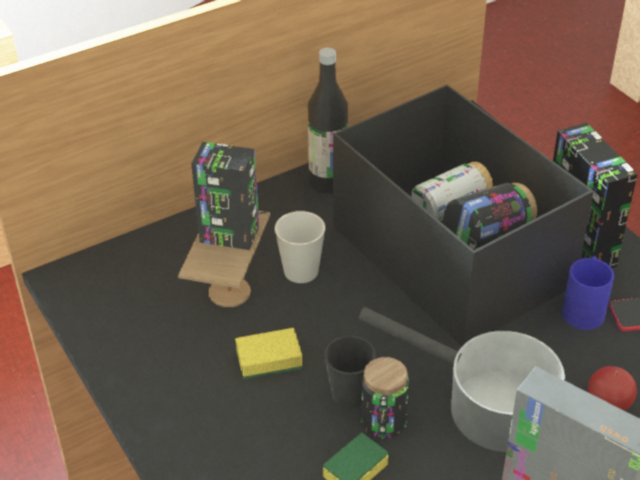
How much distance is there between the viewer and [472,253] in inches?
70.68

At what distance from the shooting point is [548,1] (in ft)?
14.88

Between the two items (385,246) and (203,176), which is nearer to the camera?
(203,176)

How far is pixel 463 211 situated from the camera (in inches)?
74.85

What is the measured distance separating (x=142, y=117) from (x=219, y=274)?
333 mm

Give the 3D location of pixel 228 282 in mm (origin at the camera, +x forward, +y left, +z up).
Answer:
(1889, 151, -70)

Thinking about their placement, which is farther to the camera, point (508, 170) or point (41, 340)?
point (41, 340)

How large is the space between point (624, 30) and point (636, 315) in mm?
2200

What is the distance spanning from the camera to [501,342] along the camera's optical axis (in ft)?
6.07

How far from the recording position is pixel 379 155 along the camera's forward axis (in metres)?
2.13

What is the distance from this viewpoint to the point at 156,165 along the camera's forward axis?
210.7 centimetres

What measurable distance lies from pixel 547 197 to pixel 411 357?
1.227 ft

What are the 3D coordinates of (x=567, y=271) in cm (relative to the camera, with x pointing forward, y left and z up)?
(200.2, -43.2, -5.5)

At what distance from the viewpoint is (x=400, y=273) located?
2.02m

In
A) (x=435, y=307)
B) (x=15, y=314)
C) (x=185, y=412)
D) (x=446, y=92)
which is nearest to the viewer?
(x=185, y=412)

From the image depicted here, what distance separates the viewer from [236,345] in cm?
192.0

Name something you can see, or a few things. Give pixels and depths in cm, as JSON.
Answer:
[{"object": "jar", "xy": [384, 398], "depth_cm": 172.9}, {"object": "sponge", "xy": [356, 460], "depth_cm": 173.2}]

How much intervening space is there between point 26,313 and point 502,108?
228.6 centimetres
